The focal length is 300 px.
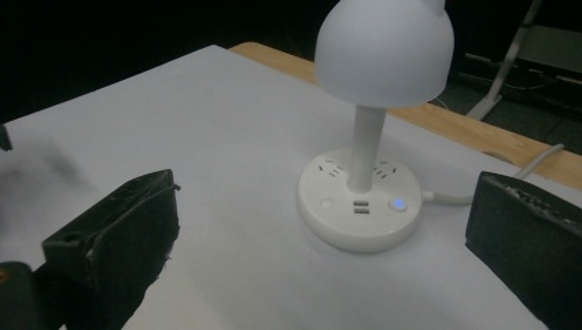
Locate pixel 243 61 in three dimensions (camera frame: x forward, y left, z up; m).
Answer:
(0.567, 0.089, 0.197)

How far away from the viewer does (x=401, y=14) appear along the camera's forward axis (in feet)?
0.535

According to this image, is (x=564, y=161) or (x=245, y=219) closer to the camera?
(x=245, y=219)

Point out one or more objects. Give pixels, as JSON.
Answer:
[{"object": "white cable", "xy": [537, 160]}]

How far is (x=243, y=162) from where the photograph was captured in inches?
14.06

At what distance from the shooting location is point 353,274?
25.1cm

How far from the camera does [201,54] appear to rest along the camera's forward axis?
0.595 metres

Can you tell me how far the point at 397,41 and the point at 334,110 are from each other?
26.8 cm

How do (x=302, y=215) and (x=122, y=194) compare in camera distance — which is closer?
(x=122, y=194)

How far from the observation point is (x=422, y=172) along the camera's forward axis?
0.336 metres

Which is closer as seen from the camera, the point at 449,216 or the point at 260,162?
the point at 449,216

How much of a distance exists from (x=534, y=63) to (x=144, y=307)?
7.233 feet

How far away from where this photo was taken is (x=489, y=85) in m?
1.741

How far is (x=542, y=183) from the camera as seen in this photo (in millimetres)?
317

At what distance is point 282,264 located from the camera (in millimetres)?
260

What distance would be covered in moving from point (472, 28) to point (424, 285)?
6.984 ft

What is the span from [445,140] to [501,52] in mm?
1936

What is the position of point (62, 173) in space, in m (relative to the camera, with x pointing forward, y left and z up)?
(0.353, 0.272, -0.011)
